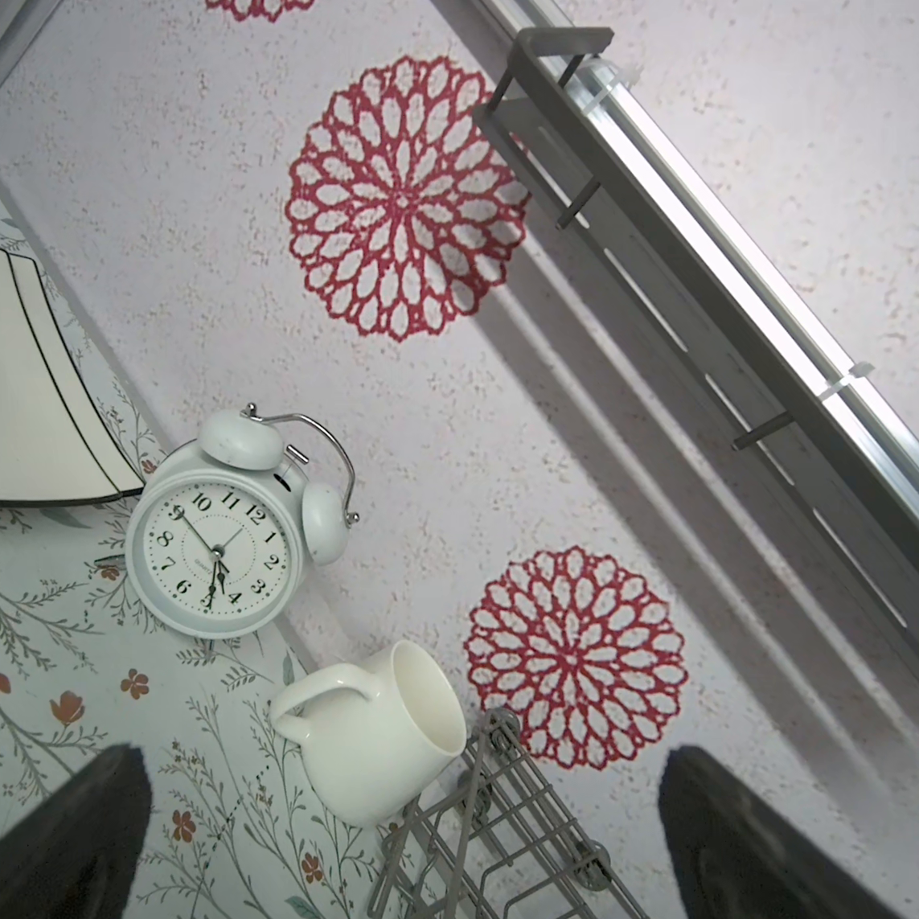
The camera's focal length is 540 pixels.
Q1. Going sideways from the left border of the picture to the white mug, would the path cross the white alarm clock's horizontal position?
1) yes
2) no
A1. 1

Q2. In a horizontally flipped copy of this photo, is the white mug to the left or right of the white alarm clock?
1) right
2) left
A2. 2

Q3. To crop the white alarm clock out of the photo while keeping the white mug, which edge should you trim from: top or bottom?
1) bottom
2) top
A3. 2

